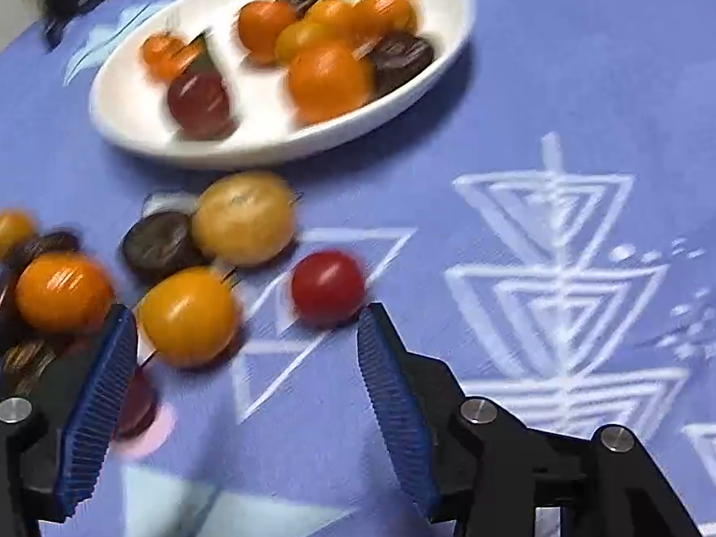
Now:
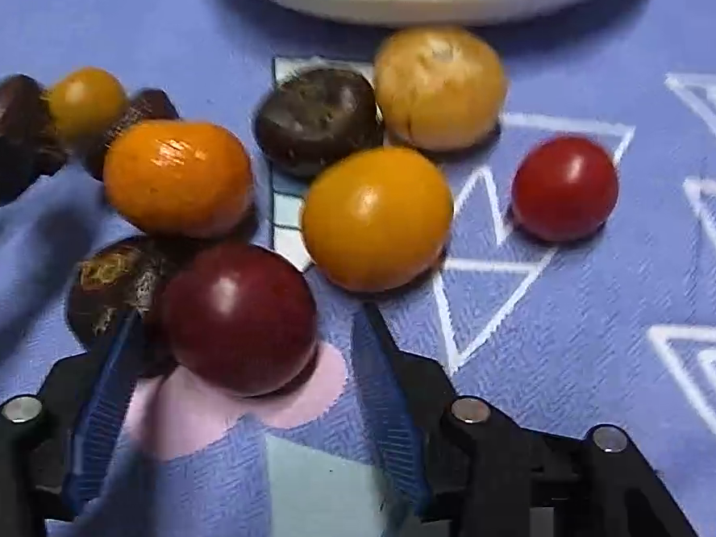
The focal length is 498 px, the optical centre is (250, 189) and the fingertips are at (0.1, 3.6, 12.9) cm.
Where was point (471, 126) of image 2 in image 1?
[261, 249]
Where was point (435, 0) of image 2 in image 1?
[254, 149]
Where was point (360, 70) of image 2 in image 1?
[190, 211]
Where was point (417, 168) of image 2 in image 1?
[212, 283]
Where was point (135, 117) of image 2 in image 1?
[41, 249]
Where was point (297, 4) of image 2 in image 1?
[157, 157]
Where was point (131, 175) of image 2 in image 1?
[32, 294]
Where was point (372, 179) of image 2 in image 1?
[180, 293]
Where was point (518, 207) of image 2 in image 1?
[296, 304]
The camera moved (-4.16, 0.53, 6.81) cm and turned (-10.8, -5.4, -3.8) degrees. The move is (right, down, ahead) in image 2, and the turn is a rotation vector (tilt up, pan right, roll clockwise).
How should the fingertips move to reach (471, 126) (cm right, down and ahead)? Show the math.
In image 1: (261, 249)
Lens distortion: too large to triangulate
Depth: about 13.6 cm
Right of the camera: about 6.5 cm
Down from the camera: about -1.9 cm
From the fingertips = (right, down, depth) - fingertips = (6.5, -1.9, 13.6) - (0.1, 3.6, 12.9) = (6.4, -5.5, 0.7) cm
Would the fingertips close on that exact spot? no
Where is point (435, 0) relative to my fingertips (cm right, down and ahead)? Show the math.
In image 1: (254, 149)
Lens distortion: too large to triangulate
Depth: about 15.4 cm
Right of the camera: about 6.4 cm
Down from the camera: about -6.5 cm
From the fingertips = (right, down, depth) - fingertips = (6.4, -6.5, 15.4) - (0.1, 3.6, 12.9) = (6.3, -10.1, 2.5) cm
Would the fingertips close on that exact spot? no
